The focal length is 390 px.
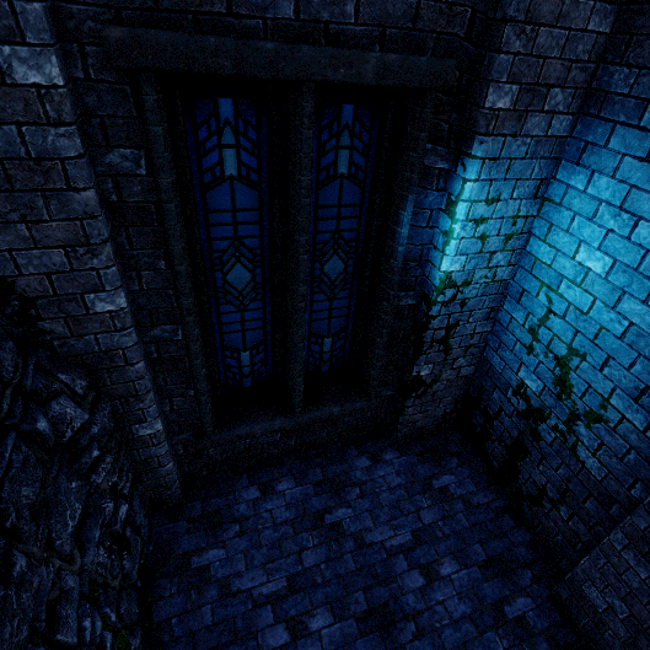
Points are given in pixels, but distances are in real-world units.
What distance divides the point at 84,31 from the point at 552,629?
20.6 ft

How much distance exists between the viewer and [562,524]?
13.9ft

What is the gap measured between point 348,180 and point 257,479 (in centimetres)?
380

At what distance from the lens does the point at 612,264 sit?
3270 mm

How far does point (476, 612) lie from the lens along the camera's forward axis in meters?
4.06

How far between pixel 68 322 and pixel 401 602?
13.5ft

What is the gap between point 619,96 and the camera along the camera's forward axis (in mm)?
3003

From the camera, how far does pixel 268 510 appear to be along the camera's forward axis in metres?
4.82

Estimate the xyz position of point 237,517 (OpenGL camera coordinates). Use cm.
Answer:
(-100, -226, -474)

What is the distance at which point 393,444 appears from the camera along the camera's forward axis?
564 centimetres

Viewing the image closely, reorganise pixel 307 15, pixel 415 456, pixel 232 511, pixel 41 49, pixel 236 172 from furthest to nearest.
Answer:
pixel 415 456 → pixel 232 511 → pixel 236 172 → pixel 307 15 → pixel 41 49

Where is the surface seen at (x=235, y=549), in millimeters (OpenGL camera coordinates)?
(-969, -2477, -4462)

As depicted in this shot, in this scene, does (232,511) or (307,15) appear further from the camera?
(232,511)

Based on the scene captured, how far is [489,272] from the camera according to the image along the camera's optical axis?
409 cm

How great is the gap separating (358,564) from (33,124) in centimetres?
475

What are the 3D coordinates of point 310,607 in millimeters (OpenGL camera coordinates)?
(-131, -2858, -4059)

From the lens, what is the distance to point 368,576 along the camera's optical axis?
4.29 meters

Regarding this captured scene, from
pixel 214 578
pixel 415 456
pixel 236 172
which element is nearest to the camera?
pixel 236 172

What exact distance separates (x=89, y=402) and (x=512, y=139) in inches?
163

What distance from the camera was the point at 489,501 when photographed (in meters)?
5.01

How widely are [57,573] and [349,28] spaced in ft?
13.6
